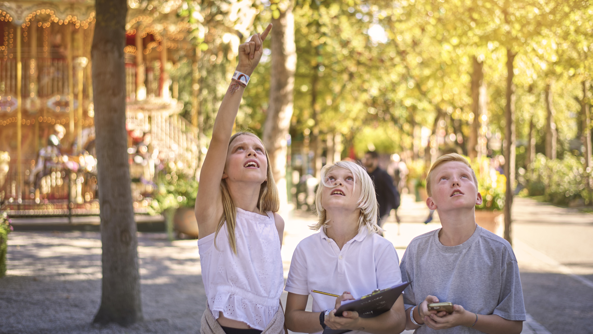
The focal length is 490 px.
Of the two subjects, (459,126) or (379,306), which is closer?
(379,306)

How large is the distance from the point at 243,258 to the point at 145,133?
1608 centimetres

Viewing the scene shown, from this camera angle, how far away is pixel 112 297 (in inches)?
187

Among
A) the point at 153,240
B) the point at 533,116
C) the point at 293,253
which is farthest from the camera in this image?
the point at 533,116

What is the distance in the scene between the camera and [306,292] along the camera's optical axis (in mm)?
2373

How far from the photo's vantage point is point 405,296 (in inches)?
93.7

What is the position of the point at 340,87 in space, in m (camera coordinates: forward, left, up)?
(18.52, -1.69, 3.03)

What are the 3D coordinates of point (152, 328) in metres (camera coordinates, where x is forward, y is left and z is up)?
(4.84, 1.44, -1.60)

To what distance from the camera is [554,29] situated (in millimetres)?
6703

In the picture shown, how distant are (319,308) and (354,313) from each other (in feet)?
1.26

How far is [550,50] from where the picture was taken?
7094 mm

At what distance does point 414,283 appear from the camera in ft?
7.68

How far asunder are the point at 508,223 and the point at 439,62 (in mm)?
8693

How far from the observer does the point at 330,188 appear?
2441 mm

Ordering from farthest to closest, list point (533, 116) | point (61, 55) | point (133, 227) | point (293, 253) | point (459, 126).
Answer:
point (533, 116) > point (459, 126) > point (61, 55) > point (133, 227) > point (293, 253)

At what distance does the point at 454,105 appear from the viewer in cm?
1803

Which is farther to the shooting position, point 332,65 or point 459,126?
point 459,126

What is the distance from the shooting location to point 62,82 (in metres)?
17.7

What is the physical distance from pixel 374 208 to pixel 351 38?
51.6 feet

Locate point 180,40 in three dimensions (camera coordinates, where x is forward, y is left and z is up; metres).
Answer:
(17.09, 4.07, 4.44)

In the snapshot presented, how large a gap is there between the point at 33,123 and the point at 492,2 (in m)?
17.2

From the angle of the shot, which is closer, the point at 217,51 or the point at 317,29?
the point at 317,29

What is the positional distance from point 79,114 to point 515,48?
1397 centimetres
